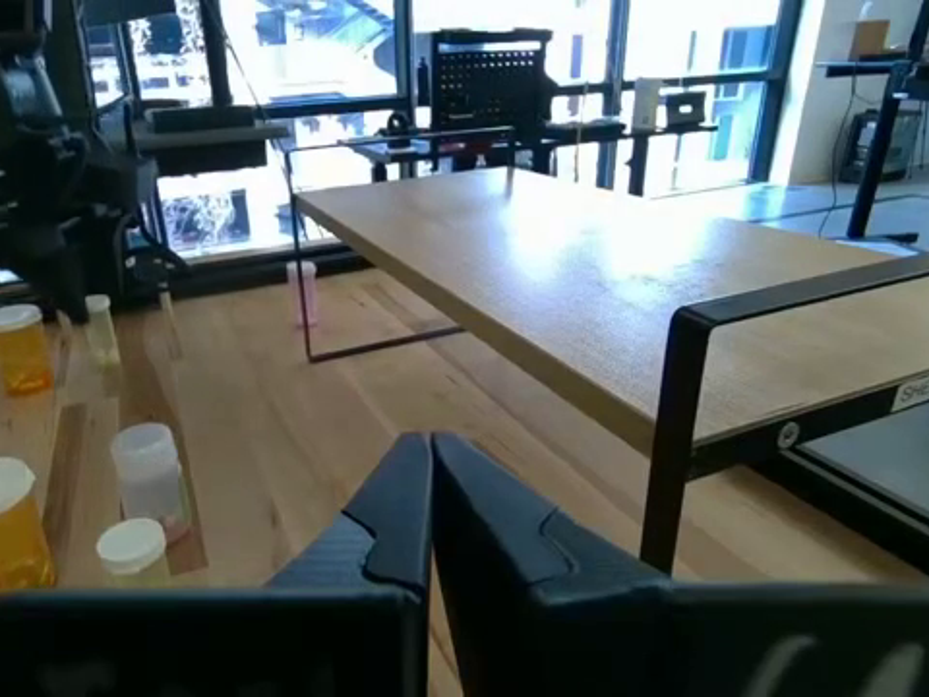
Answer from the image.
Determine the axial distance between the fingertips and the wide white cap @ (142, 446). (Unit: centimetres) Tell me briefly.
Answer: The approach-axis offset between the TCP and the wide white cap @ (142, 446) is 19.0 cm.
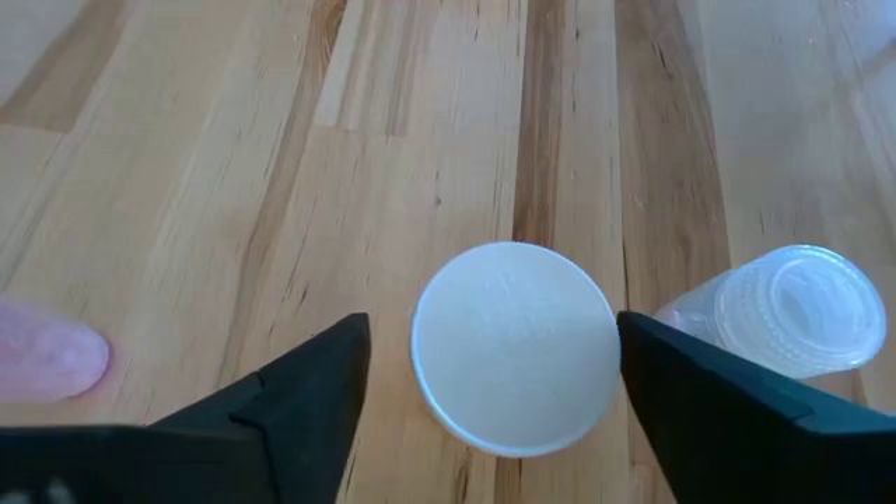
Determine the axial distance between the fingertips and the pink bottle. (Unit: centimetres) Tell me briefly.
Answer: The approach-axis offset between the TCP and the pink bottle is 1.4 cm.
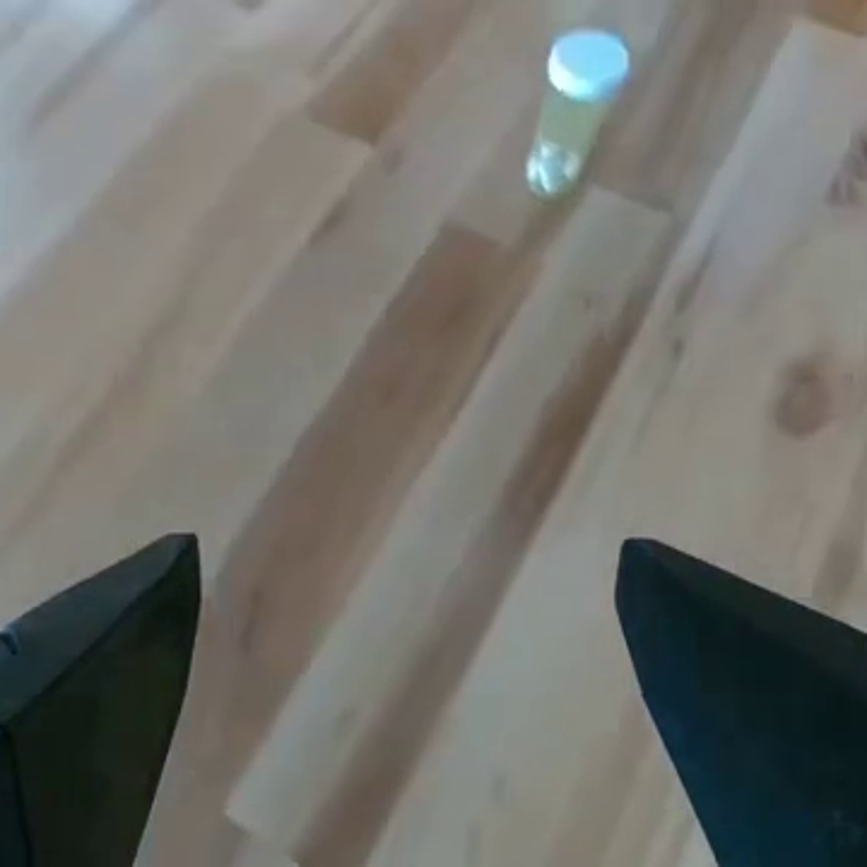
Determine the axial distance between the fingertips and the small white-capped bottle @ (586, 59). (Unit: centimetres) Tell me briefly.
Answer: The approach-axis offset between the TCP and the small white-capped bottle @ (586, 59) is 20.6 cm.
